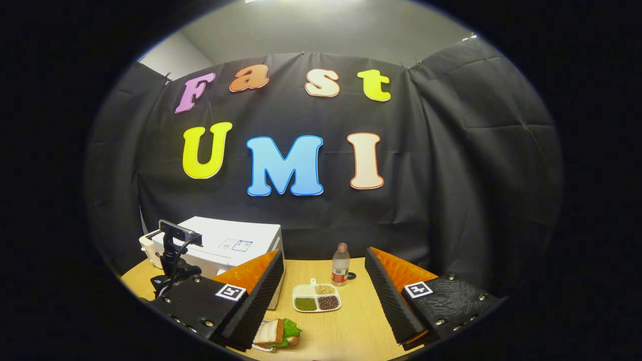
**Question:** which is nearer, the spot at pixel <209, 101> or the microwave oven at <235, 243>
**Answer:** microwave oven at <235, 243>

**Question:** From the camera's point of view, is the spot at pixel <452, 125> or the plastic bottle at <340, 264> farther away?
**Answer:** spot at pixel <452, 125>

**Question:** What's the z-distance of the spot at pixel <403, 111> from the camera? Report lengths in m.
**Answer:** 0.745

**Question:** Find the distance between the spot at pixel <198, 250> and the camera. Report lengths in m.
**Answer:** 0.293

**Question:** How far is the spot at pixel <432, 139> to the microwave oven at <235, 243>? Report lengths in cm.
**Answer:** 96.7

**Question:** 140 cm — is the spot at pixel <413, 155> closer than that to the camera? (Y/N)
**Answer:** Y

